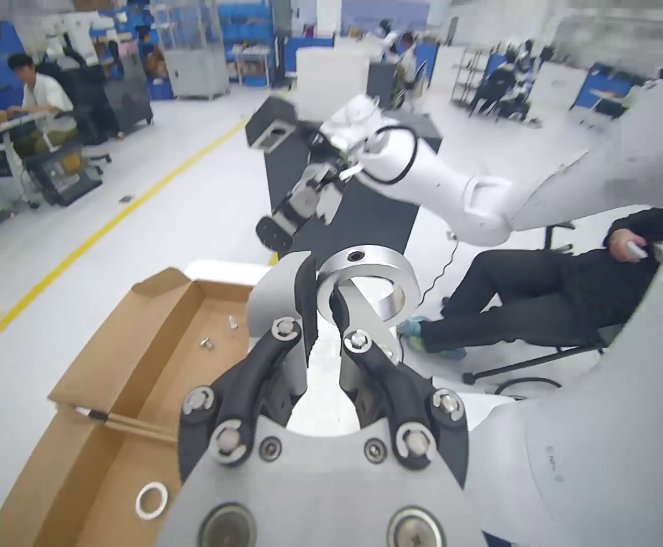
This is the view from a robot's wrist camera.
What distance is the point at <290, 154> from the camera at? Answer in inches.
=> 42.2
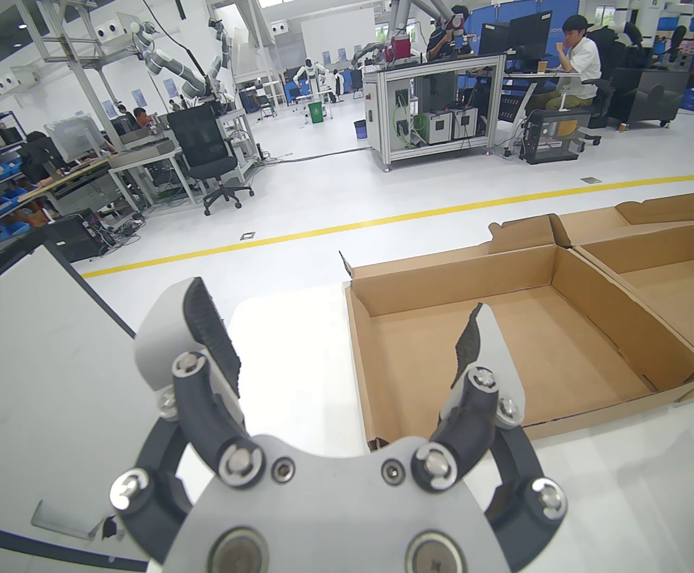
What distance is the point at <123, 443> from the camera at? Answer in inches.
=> 17.6
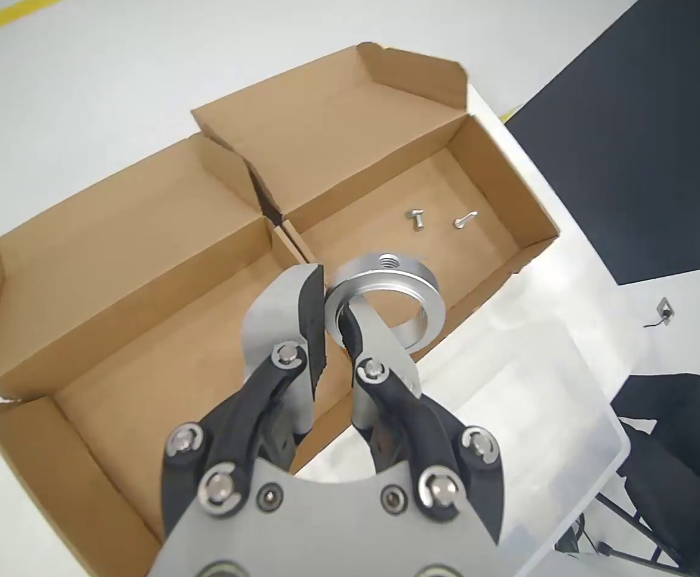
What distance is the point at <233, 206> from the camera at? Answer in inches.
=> 12.6
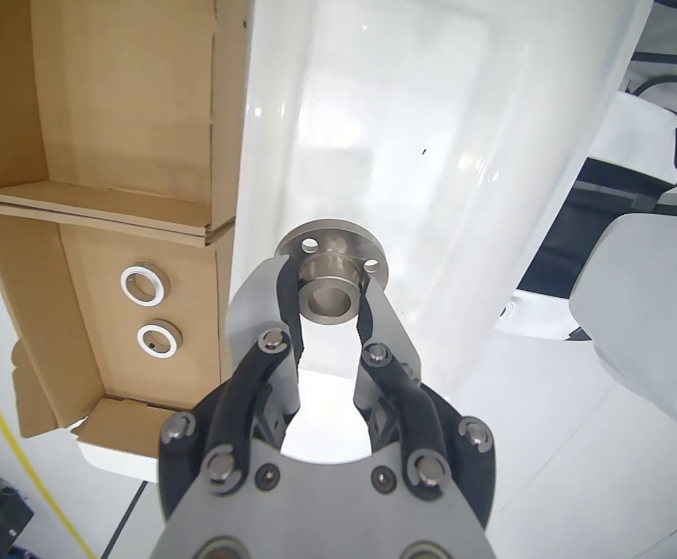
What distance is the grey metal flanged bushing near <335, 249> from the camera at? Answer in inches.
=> 5.2
